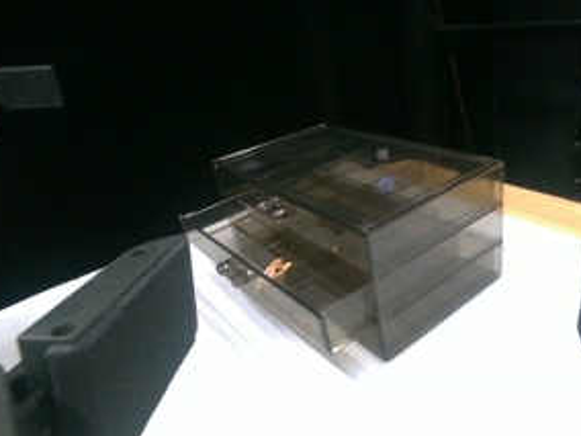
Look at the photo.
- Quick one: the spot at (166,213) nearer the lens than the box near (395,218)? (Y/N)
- N.
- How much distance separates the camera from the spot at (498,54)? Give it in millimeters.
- Close to 1340 mm.
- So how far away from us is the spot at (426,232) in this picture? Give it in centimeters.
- Its depth is about 29 cm.
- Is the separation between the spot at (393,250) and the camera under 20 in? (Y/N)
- Y.
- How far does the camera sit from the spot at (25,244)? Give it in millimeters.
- Roughly 1008 mm from the viewpoint.
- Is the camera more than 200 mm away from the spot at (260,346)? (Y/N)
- Y.
